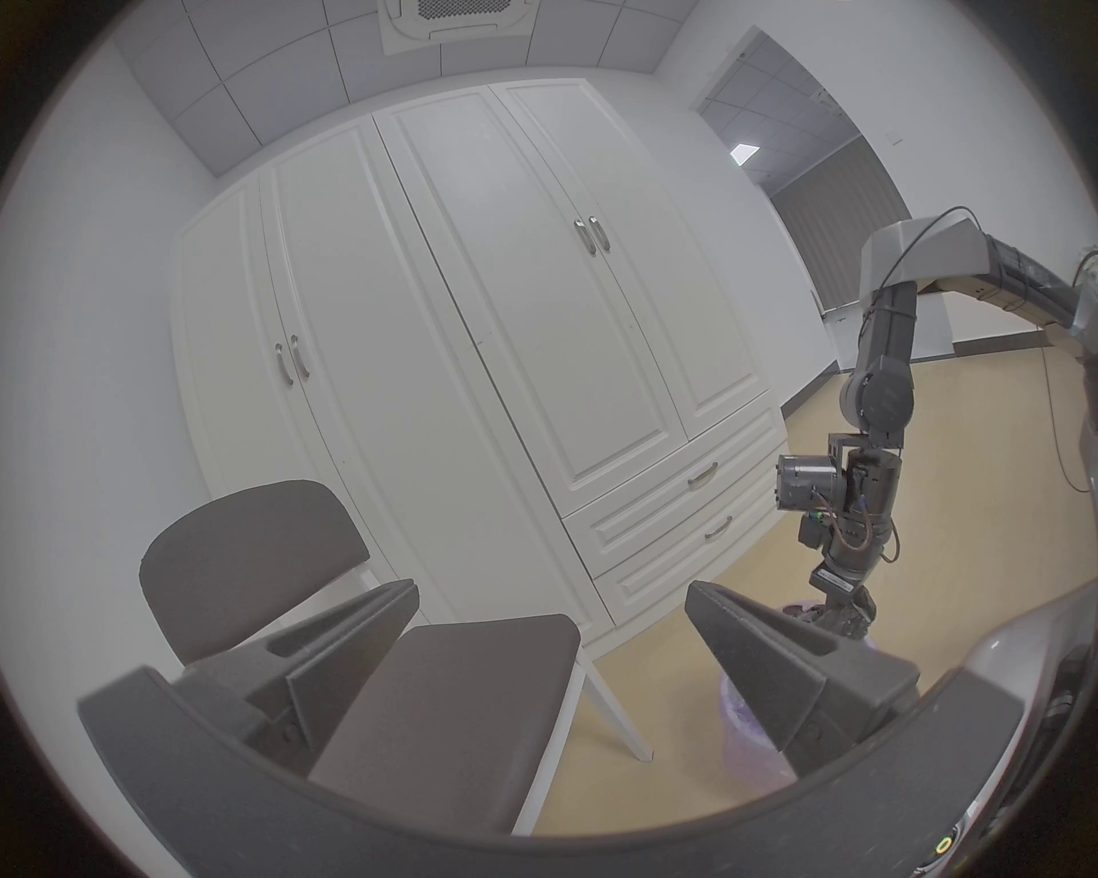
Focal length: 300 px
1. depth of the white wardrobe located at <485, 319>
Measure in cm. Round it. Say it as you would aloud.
sixty-three centimetres
